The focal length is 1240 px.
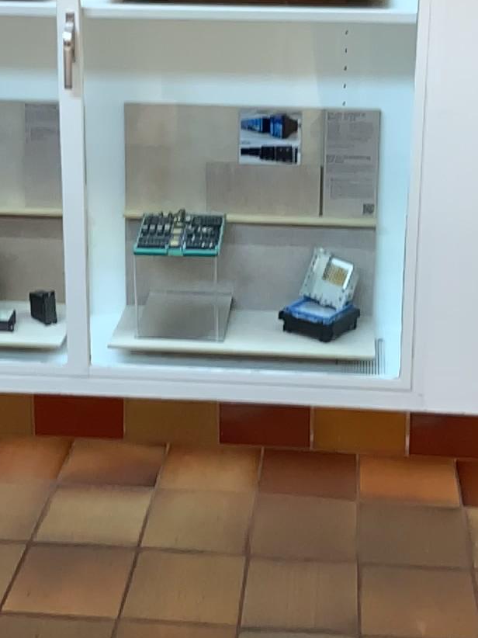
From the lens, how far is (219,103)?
3349mm

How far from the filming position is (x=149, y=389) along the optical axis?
3.28m

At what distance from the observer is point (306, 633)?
2622 millimetres

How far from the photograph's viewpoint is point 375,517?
3.02m

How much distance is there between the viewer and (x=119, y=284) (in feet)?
11.5

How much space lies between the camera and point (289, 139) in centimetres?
337

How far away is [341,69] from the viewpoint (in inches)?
130

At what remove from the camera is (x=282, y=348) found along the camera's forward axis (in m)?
3.40
